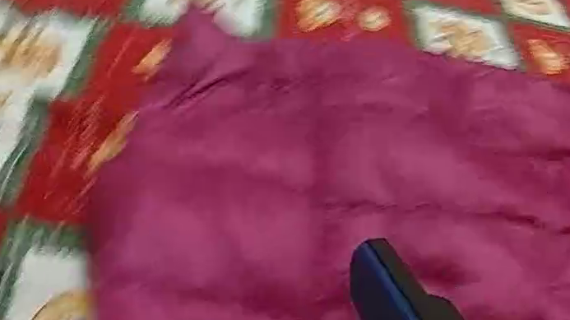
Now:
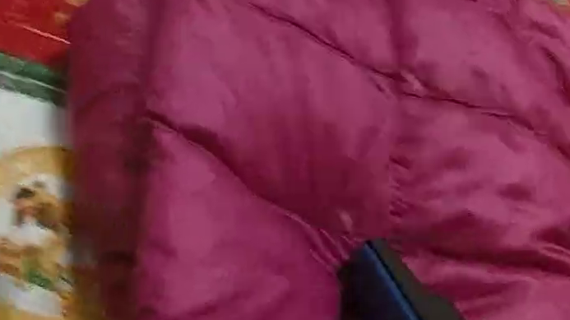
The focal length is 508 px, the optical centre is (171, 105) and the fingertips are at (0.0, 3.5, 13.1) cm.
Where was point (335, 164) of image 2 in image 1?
[261, 273]
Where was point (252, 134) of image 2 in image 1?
[188, 266]
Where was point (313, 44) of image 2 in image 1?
[244, 185]
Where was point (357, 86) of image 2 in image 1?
[283, 210]
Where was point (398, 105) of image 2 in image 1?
[319, 217]
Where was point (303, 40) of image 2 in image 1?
[234, 185]
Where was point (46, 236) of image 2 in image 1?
out of view
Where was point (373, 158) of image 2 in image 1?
[295, 263]
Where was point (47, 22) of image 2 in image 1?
[73, 196]
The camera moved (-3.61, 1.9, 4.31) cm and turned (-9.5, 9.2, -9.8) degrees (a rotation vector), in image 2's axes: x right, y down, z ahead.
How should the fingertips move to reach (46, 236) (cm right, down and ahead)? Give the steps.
Same point in image 1: out of view, so can't triangulate
Estimated depth ≈ 11.4 cm
Right of the camera ≈ -2.9 cm
Down from the camera ≈ 3.1 cm
Offset = (right, down, depth) - fingertips = (-2.9, 3.1, 11.4) - (0.0, 3.5, 13.1) = (-2.9, -0.4, -1.7) cm
Between the fingers? maybe
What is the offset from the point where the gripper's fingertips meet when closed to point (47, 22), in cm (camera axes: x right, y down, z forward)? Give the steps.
Same point in image 1: (73, 196)
Lens distortion: small
Without the rotation = (73, 196) rotated by (9.5, -9.2, 9.8) degrees = (-20, 88)
Parallax in x = -20 - 47 = -67 px
Pixels from centre = -20 - 171 = -191 px
Depth = (focal length · move right - pixels from centre · move ahead) / parallax = (508 · (-3.61) - (-191) · 4.31) / (-67) = (-1833.88 - (-823.21)) / (-67) = -1010.67 / (-67) = 15.1 cm
Right of the camera = (x - centre x) · depth / focal length = (47 - 171) · 15.1 / 508 = -3.7 cm
Down from the camera = (y - centre y) · depth / focal length = (22 - 105) · 15.1 / 508 = -2.5 cm
Offset = (right, down, depth) - fingertips = (-3.7, -2.5, 15.1) - (0.0, 3.5, 13.1) = (-3.7, -6.0, 2.0) cm
Between the fingers? no
